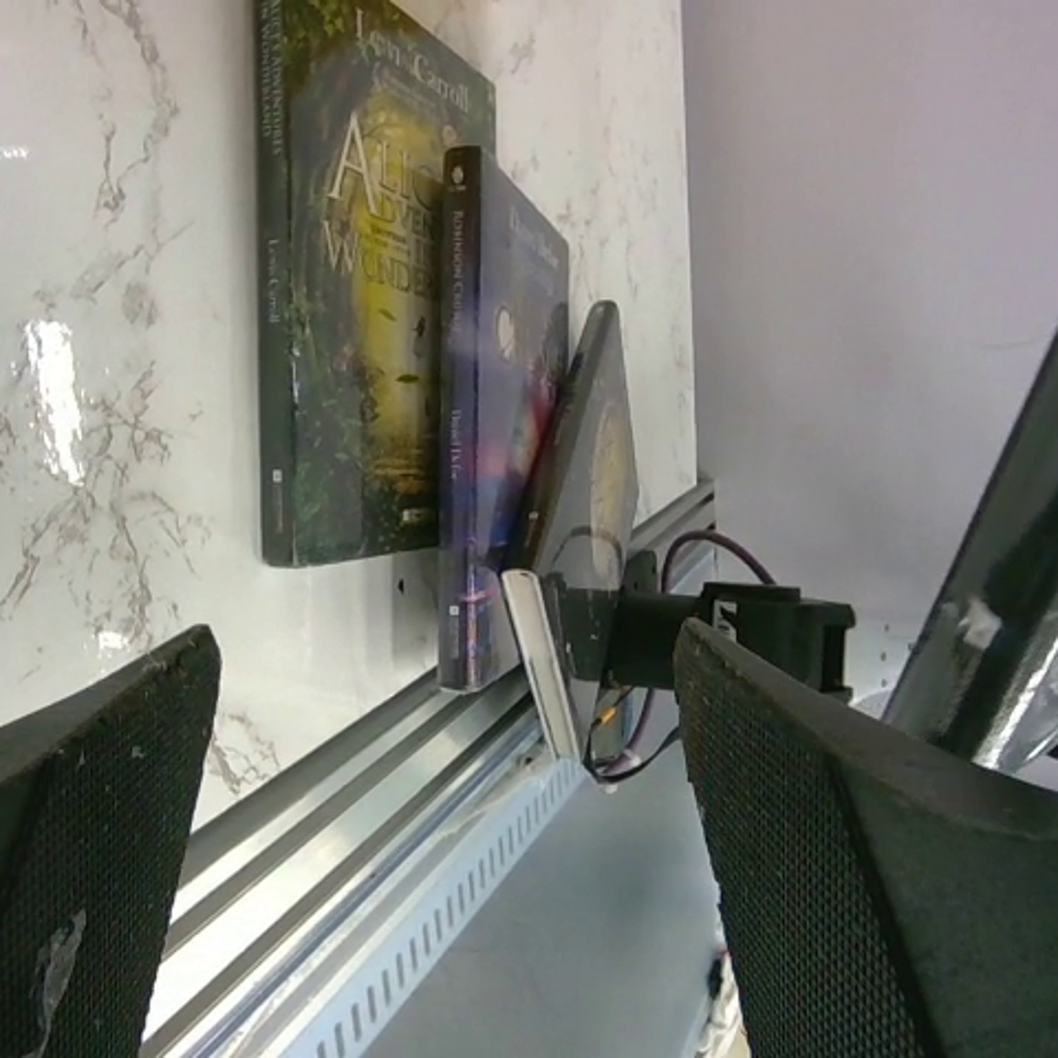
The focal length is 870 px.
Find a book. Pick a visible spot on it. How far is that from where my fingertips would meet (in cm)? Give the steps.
Where the fingertips would meet: at (440, 641), depth ≈ 14.9 cm
Book: at (505, 258), depth ≈ 36.4 cm
Ahead = object depth - fingertip depth = 36.4 - 14.9 = 21.5 cm
Right of the fingertips ≈ 2.5 cm
Down from the fingertips ≈ -13.4 cm
Straight-line distance = √(ahead² + right² + down²) = √(21.5² + 2.5² + (-13.4)²) = 25.5 cm
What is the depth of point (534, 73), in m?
0.473
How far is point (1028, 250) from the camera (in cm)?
65.1
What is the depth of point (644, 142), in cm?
63.3
